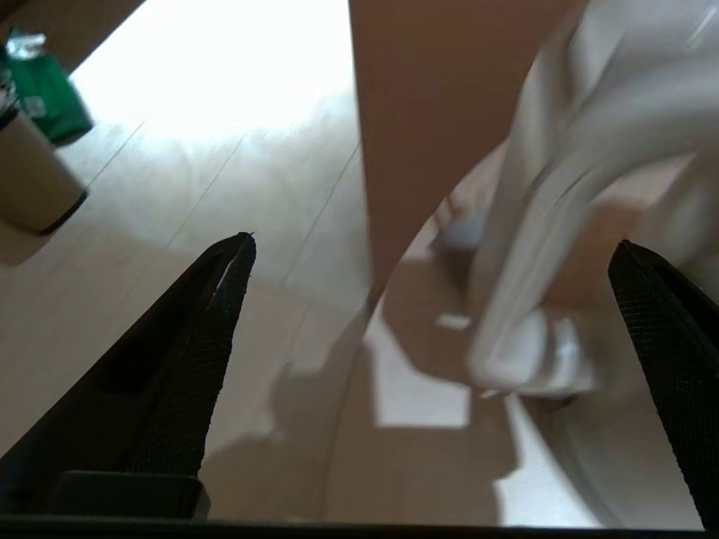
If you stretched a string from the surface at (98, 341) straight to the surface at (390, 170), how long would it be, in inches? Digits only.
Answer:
33
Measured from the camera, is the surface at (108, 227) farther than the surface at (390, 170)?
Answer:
yes
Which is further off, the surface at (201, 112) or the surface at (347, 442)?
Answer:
surface at (201, 112)
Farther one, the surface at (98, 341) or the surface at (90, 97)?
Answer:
surface at (90, 97)
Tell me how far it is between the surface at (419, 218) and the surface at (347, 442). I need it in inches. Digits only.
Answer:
21
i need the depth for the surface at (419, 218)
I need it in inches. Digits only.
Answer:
28
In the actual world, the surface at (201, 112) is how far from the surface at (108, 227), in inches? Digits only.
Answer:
17
